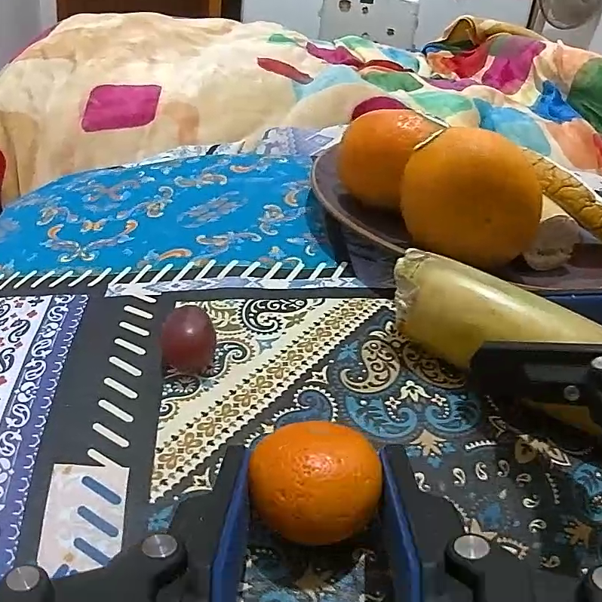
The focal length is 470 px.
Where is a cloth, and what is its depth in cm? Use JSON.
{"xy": [30, 399], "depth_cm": 14.2}
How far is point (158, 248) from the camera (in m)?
0.211
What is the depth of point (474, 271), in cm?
16.0
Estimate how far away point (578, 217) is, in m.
0.212
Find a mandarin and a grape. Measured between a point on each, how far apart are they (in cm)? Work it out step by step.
Mandarin: at (314, 483), depth ≈ 9.9 cm
Grape: at (188, 339), depth ≈ 15.4 cm
Gap in the image plane ≈ 5.4 cm
Depth gap = 15.4 - 9.9 = 5.5 cm
Total distance = √(gap in the image plane² + depth gap²) = √(5.4² + 5.5²) = 7.7 cm
